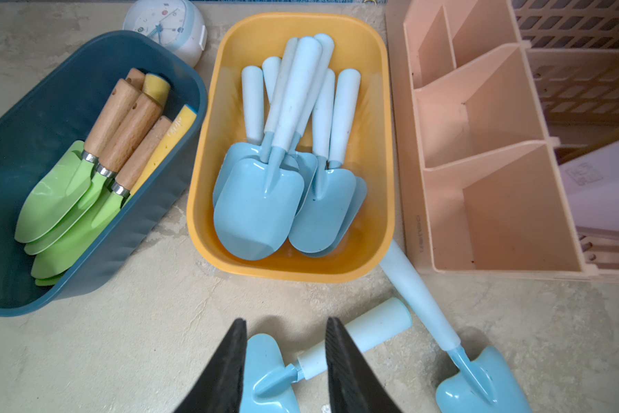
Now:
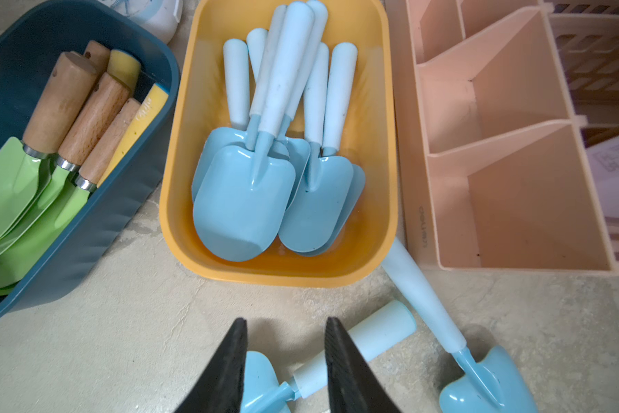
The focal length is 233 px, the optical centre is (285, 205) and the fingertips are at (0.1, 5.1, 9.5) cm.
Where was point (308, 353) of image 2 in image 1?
[310, 342]
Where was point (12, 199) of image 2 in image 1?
[62, 200]
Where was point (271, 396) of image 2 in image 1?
[278, 376]
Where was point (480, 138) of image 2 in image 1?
[470, 155]
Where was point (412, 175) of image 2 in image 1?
[410, 187]
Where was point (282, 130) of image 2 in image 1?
[292, 146]
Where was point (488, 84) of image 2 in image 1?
[478, 107]
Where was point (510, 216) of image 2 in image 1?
[499, 225]
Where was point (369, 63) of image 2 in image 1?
[370, 87]
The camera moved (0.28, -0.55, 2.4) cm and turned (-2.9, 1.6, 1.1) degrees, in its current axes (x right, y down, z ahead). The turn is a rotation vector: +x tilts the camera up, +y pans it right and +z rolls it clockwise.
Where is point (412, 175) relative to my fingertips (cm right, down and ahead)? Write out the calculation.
In image 1: (410, 187)
Lens distortion: small
Without the rotation = (410, 187) rotated by (2.9, -1.6, -1.1) degrees = (402, 173)
Parallax in x = 402 − 412 = -10 px
Pixels from centre = 402 − 285 = 117 px
Depth = (focal length × move right − pixels from centre × move ahead) ÷ parallax = (233 × 0.28 − 117 × 2.4) ÷ (-10) = (65.24 − 280.8) ÷ (-10) = -215.56 ÷ (-10) = 21.6 cm
Right of the camera ≈ 11.8 cm
Down from the camera ≈ -2.6 cm
From the fingertips = (right, down, depth) − fingertips = (11.8, -2.6, 21.6) − (0.1, 5.1, 9.5) = (11.7, -7.7, 12.1) cm
If I closed now, would that point be between the fingertips? no
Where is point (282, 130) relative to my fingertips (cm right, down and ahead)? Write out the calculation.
In image 1: (292, 146)
Lens distortion: small
Without the rotation = (292, 146) rotated by (2.9, -1.6, -1.1) degrees = (284, 133)
Parallax in y = 133 − 130 = 3 px, too small to triangulate
Depth ≈ 21.4 cm
Right of the camera ≈ -0.3 cm
Down from the camera ≈ -6.4 cm
From the fingertips = (right, down, depth) − fingertips = (-0.3, -6.4, 21.4) − (0.1, 5.1, 9.5) = (-0.4, -11.5, 11.9) cm
If I closed now, would that point be between the fingertips? no
